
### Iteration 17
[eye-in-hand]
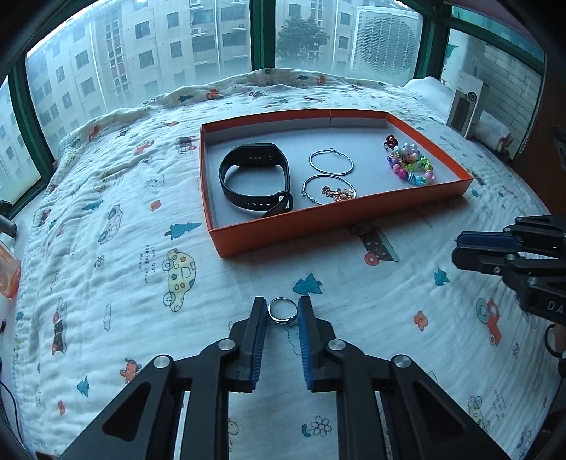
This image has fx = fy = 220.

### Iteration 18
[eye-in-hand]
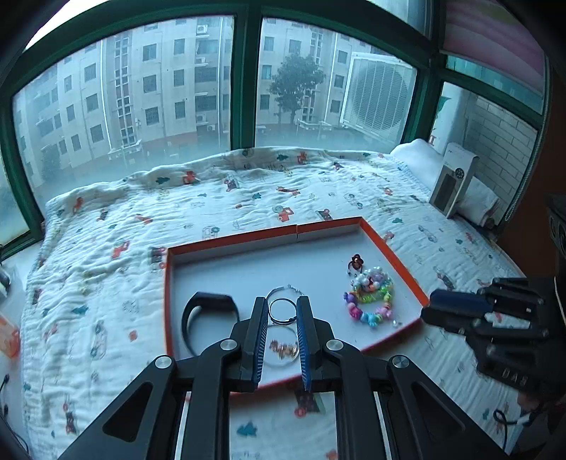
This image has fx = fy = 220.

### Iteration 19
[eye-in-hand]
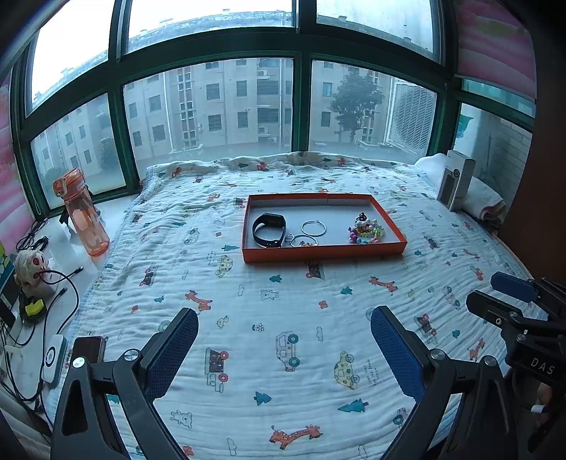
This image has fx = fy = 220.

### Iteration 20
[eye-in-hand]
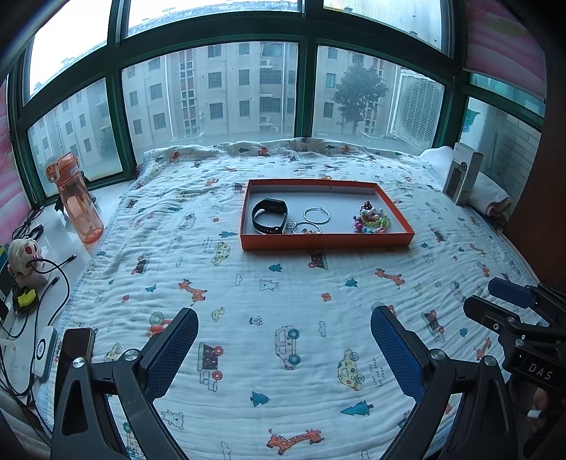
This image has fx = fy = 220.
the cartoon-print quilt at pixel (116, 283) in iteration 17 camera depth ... 13.4 cm
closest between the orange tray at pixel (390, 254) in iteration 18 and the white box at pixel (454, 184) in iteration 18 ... The orange tray
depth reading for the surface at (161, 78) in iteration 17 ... 31.8 cm
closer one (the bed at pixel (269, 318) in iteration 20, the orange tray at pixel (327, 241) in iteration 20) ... The bed
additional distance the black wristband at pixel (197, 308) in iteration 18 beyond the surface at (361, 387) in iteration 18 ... 17.6 cm
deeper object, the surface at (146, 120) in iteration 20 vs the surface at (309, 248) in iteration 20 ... The surface at (146, 120) in iteration 20
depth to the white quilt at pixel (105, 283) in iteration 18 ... 23.3 cm
